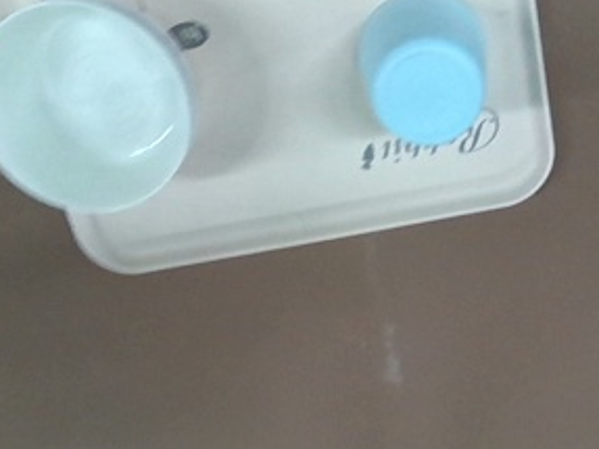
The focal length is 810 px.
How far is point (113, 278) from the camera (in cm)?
54.3
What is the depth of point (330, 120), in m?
0.494
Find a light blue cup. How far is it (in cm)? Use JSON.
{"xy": [422, 40], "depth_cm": 39.3}
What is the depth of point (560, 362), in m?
0.560
